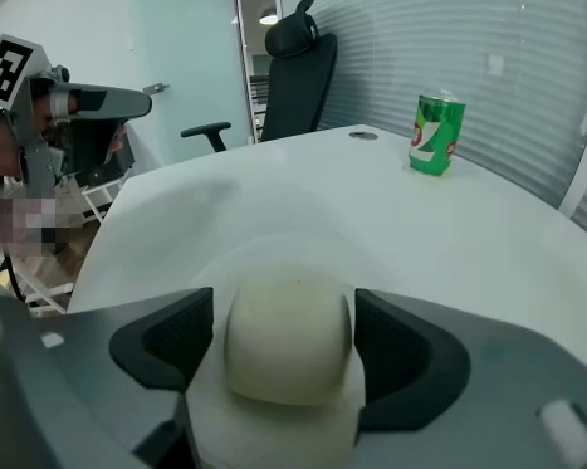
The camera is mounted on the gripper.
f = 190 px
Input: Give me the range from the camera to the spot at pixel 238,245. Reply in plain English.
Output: Its depth is about 16.8 centimeters.
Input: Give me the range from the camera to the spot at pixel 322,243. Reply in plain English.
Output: Its depth is about 15.6 centimeters.
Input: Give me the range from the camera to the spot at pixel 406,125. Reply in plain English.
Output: Its depth is about 41.0 centimeters.
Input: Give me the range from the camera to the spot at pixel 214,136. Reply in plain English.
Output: Its depth is about 80.5 centimeters.
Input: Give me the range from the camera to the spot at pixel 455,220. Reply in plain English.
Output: Its depth is about 17.1 centimeters.
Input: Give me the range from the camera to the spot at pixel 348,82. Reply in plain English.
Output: Its depth is about 49.5 centimeters.
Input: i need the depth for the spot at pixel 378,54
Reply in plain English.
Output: 35.6 centimeters from the camera.
